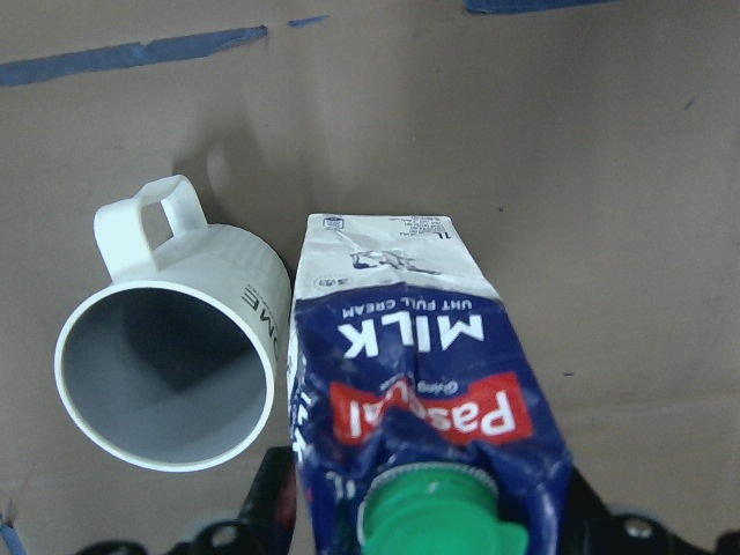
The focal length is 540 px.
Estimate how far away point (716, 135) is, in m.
0.270
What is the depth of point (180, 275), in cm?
19.4
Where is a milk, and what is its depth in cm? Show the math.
Position in the image: (428, 382)
Edge pixels: (289, 384), (538, 384)
Apparent size = 538 - 289 = 249 px
Actual size ≈ 6.4 cm
Distance = focal length × actual size / apparent size = 540 × 6.4 / 249 = 13.9 cm
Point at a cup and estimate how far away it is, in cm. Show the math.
Position in the image: (174, 369)
Edge pixels: (136, 465), (210, 224)
Apparent size = √((210 - 136)² + (465 - 224)²) = 252 px
Actual size ≈ 11.2 cm
Distance = focal length × actual size / apparent size = 540 × 11.2 / 252 = 24.0 cm
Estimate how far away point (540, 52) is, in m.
0.251
